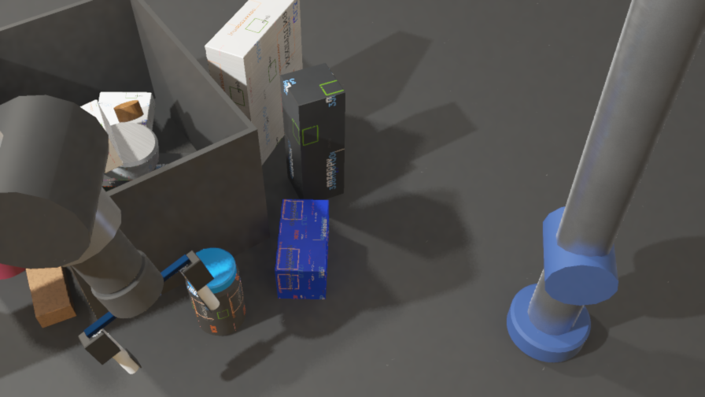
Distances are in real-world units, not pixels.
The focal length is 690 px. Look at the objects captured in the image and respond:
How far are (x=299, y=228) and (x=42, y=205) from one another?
43.1 cm

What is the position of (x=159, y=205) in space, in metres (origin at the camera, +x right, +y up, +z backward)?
(-0.233, -0.009, -0.830)

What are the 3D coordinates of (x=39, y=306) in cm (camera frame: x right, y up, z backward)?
(-40.8, -14.1, -89.8)

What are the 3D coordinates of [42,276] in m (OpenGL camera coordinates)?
(-0.417, -0.106, -0.928)

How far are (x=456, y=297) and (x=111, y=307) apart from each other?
1.535 ft

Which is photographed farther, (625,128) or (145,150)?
(145,150)

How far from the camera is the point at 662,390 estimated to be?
2.853ft

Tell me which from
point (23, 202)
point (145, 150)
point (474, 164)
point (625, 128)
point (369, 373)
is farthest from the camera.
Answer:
point (474, 164)

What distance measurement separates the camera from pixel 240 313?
2.930ft

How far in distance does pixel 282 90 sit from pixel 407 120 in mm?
300

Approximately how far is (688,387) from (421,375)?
1.109ft

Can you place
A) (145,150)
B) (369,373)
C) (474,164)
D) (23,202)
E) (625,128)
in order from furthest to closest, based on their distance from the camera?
(474,164)
(145,150)
(369,373)
(625,128)
(23,202)

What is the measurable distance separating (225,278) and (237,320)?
0.295 ft

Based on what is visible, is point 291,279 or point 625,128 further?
point 291,279

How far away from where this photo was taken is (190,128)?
1090mm

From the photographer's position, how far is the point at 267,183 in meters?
1.082

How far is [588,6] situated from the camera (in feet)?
4.636

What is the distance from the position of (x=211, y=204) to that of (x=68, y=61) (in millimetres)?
375

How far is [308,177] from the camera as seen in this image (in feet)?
3.306

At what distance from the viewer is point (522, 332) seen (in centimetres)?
88.1

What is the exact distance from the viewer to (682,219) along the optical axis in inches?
41.39

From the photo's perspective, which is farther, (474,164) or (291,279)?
(474,164)

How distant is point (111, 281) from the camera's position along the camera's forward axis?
0.665m
